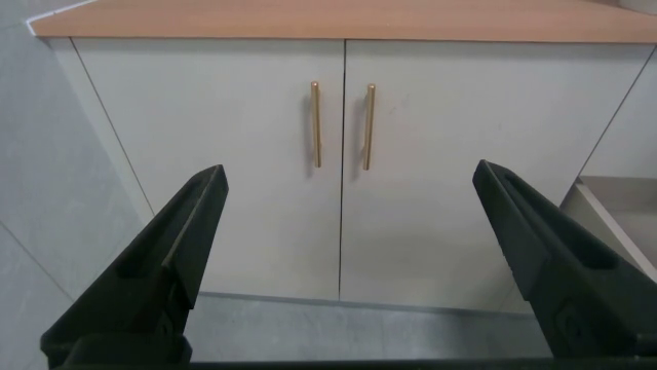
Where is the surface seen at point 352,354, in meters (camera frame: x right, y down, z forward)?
(0.065, 0.412, 0.846)

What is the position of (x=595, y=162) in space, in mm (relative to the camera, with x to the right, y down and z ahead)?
(429, -46, 524)

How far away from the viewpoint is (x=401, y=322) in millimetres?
906

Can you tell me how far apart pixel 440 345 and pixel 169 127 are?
81.0cm

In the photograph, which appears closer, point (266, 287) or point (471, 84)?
point (471, 84)

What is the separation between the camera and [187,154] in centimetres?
58.0

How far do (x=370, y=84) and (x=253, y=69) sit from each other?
0.166m

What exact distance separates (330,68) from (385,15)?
0.110 m

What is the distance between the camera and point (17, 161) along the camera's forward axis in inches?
17.69

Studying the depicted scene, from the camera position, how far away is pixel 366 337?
880 millimetres

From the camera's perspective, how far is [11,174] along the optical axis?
0.443m

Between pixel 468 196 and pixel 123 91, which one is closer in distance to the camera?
pixel 123 91

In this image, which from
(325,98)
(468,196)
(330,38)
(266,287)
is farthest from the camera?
(266,287)

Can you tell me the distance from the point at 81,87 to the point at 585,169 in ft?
2.669

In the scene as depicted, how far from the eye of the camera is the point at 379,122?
0.509 metres

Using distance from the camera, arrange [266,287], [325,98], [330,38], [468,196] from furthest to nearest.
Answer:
[266,287], [468,196], [325,98], [330,38]

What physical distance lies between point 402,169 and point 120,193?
0.533 meters

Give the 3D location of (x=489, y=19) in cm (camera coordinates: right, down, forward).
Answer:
(22.3, -23.8, 45.3)

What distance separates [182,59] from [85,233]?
0.350 meters

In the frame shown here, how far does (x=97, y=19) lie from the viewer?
46.8 centimetres

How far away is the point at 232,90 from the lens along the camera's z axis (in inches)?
19.48

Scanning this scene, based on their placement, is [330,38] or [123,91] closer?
[330,38]

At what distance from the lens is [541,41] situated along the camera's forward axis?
0.407m
